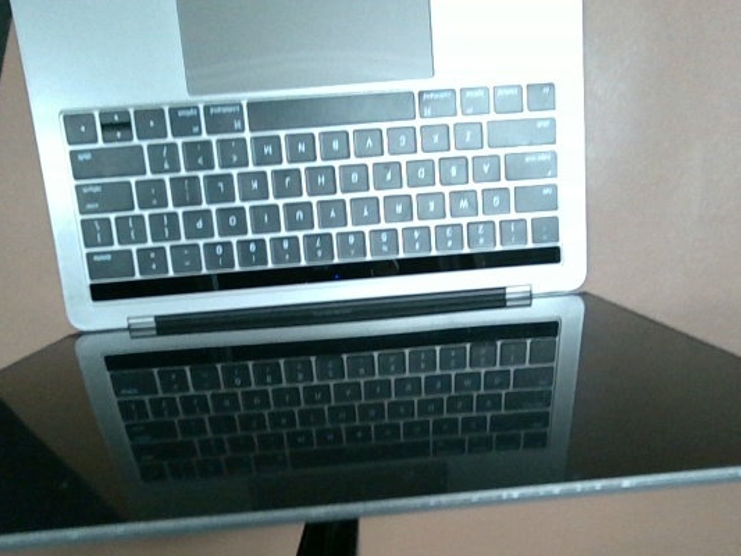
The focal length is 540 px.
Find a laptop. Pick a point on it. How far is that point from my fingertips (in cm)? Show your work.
Where the fingertips would meet: at (333, 543), depth ≈ 16.4 cm
Laptop: at (259, 163), depth ≈ 29.7 cm
Forward = object depth - fingertip depth = 29.7 - 16.4 = 13.3 cm
Right of the fingertips ≈ -4.9 cm
Down from the fingertips ≈ -16.0 cm
Total distance = sqrt(forward^2 + right^2 + down^2) = sqrt(13.3^2 + (-4.9)^2 + (-16.0)^2) = 21.4 cm
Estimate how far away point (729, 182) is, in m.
0.318
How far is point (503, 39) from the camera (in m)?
0.294
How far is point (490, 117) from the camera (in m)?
0.301
